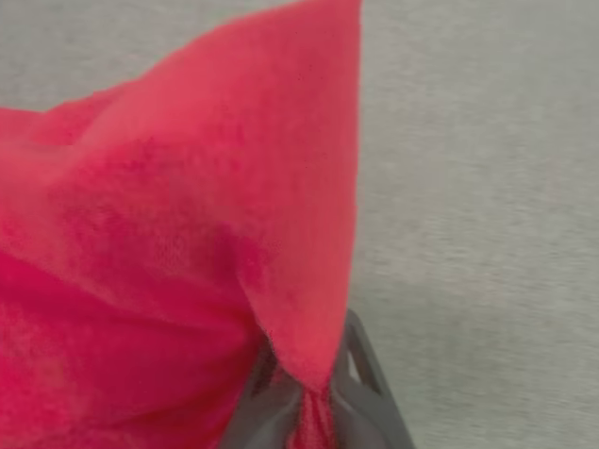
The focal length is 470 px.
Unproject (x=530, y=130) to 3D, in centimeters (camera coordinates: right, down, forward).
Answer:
(10.7, -4.3, 21.6)

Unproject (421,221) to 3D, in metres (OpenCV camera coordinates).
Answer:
(0.051, -0.001, 0.193)

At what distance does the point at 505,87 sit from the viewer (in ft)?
0.729

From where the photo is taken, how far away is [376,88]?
21.2cm

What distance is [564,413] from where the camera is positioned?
0.579 ft

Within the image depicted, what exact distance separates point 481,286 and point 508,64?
0.374 ft

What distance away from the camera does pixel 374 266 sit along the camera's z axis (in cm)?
18.5

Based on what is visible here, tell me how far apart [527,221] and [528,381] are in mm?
67

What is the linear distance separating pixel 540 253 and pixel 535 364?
0.047 metres

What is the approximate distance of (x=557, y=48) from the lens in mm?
237

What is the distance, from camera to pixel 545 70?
0.230 meters

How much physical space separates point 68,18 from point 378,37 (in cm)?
14.0

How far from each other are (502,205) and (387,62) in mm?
83

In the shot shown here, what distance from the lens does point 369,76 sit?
0.700ft

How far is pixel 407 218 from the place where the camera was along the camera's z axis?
0.633 ft

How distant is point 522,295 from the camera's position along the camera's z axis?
189 mm

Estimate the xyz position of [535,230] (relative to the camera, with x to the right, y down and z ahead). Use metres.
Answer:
(0.102, 0.003, 0.199)

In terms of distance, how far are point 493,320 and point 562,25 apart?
0.166 m
